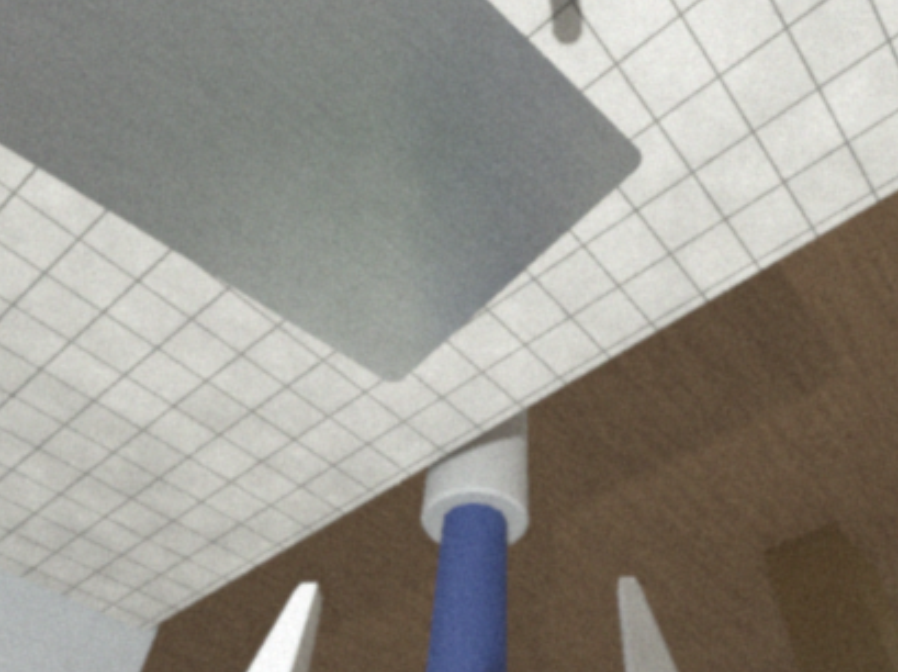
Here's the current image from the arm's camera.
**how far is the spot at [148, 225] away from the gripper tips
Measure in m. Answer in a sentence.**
The gap from the gripper tips to the spot at [148, 225] is around 0.413 m.

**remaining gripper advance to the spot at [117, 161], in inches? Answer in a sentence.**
Looking down the gripper's axis, the fingertips are behind the spot at [117, 161] by 13.0 in.

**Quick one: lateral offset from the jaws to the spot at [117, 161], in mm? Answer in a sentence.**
For the fingers to line up with the spot at [117, 161], the hand should shift 225 mm to the left.

